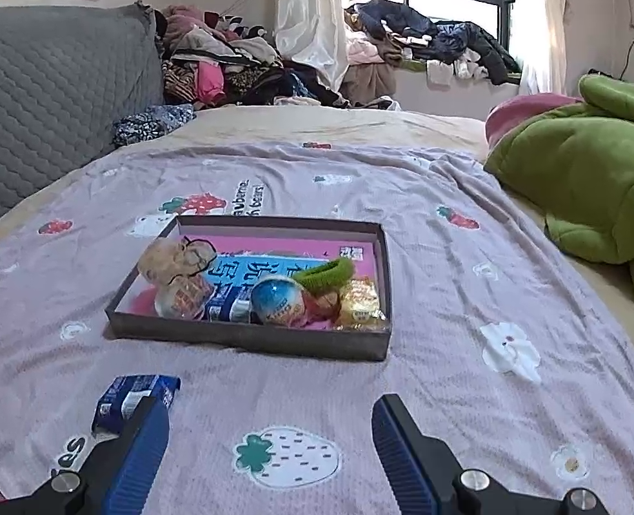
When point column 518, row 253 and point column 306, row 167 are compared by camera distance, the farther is point column 306, row 167.
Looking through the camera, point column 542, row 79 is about 88.9 inches away.
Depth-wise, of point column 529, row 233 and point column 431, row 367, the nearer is point column 431, row 367.
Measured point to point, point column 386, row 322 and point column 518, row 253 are 12.0 inches apart.
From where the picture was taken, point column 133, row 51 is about 54.2 inches away.
